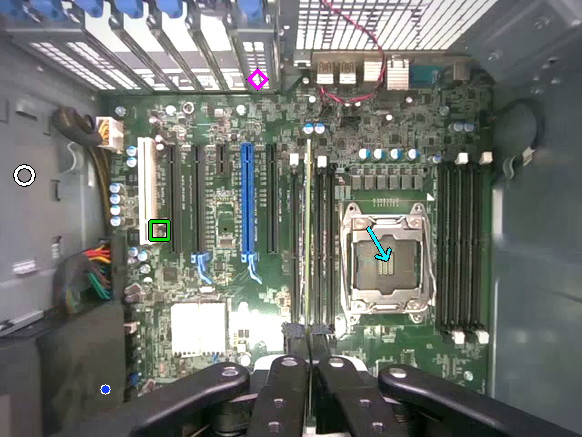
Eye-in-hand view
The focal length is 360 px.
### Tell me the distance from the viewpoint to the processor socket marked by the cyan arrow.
30.3 cm

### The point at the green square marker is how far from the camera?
30.1 cm

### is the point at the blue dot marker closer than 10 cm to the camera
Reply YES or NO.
NO

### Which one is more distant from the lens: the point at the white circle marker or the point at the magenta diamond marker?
The point at the magenta diamond marker

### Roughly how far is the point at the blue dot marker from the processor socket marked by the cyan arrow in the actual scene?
23.6 cm

